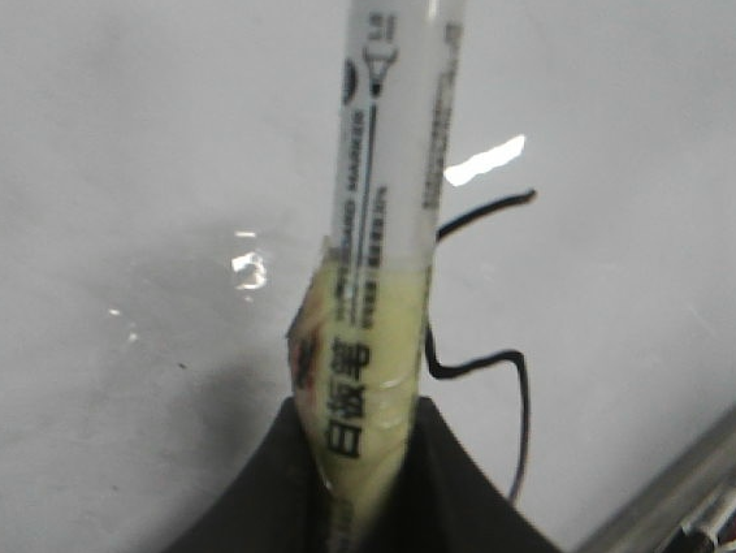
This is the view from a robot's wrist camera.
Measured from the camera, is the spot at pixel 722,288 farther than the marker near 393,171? yes
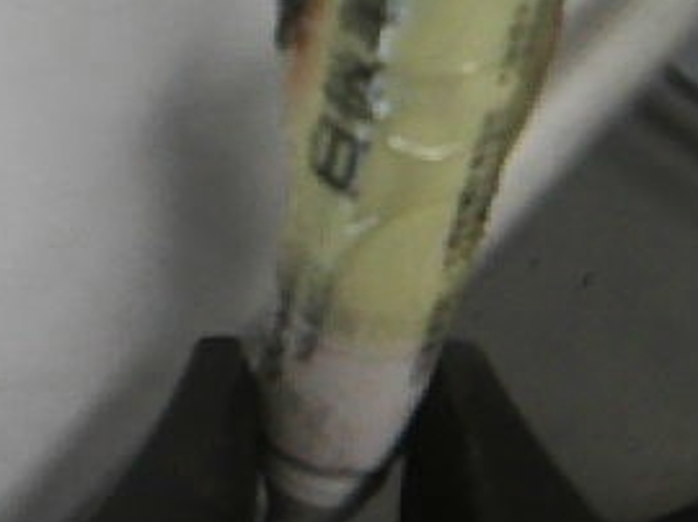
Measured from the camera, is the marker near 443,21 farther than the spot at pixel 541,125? no
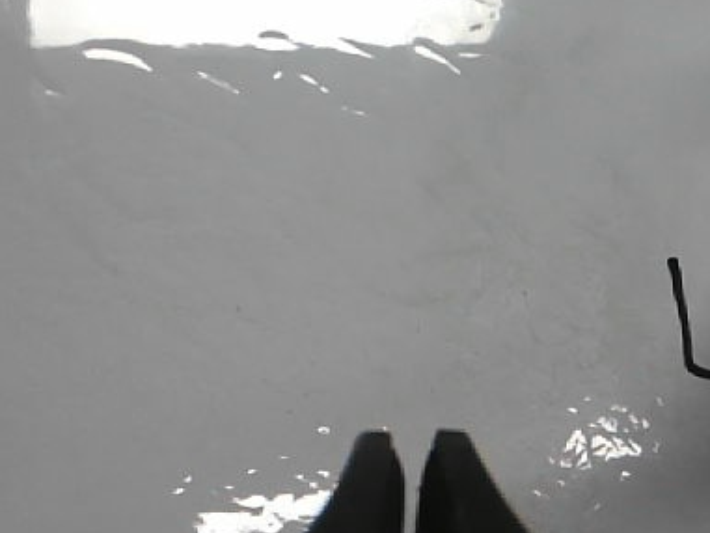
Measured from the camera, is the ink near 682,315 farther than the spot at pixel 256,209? yes
